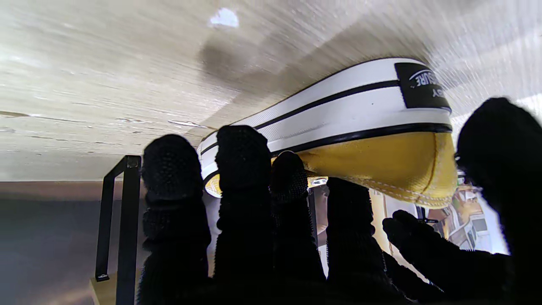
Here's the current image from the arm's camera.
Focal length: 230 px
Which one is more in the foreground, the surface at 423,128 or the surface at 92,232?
surface at 423,128
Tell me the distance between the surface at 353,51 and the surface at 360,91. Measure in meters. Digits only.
0.018
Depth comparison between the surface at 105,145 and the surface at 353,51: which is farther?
surface at 105,145
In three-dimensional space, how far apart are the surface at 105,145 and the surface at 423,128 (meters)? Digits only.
0.228
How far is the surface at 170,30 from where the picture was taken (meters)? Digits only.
0.076
